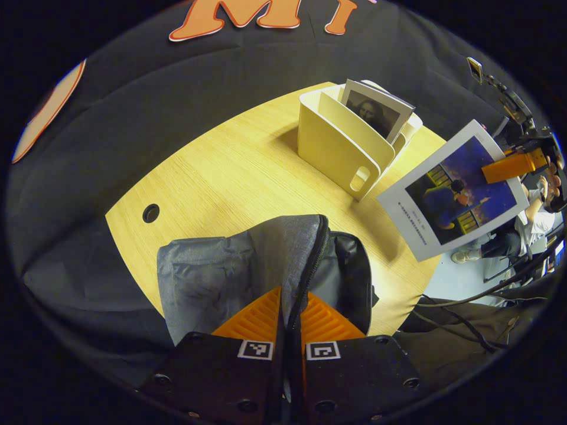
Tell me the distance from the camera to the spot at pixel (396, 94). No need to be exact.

74 centimetres

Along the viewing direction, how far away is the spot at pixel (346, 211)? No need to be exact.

42 centimetres

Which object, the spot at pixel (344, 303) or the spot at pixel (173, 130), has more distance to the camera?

the spot at pixel (173, 130)

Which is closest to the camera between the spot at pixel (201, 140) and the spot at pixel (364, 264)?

the spot at pixel (364, 264)

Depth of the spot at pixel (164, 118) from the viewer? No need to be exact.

35 centimetres

